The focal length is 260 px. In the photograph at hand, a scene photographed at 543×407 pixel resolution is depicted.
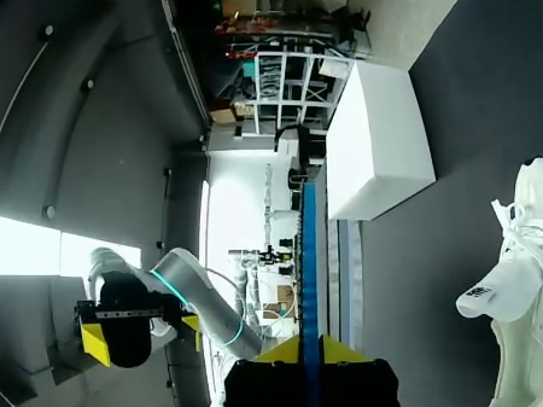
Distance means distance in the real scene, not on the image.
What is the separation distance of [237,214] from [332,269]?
3.429 m

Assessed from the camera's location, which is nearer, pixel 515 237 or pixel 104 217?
pixel 515 237

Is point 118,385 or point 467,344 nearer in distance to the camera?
point 467,344

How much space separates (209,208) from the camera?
4.754 meters

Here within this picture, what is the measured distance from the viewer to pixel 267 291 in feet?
13.626

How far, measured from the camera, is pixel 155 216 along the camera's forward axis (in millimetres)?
4346

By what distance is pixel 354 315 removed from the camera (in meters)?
0.894

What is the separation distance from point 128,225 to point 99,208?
76.1 centimetres

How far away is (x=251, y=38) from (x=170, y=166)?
10.073 feet

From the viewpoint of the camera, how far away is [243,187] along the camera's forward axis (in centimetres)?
475.6

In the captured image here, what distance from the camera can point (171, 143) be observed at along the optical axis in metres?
4.903

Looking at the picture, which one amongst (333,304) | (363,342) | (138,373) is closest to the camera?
(363,342)

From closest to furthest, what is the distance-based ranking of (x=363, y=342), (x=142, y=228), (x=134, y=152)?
(x=363, y=342), (x=134, y=152), (x=142, y=228)

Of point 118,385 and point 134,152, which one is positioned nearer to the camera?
point 118,385

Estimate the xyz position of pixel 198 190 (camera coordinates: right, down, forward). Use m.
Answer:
(-1.448, -0.290, 4.895)

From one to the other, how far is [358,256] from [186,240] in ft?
13.970

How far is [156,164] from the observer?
4327mm

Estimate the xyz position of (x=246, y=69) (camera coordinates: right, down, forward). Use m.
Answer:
(-0.399, -1.850, 3.150)

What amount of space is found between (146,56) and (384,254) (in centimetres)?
378.2

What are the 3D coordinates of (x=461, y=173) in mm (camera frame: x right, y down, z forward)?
(320, -66, 346)

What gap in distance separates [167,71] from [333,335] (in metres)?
3.927

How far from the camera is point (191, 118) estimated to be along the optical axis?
4476mm

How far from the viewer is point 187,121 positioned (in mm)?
4498
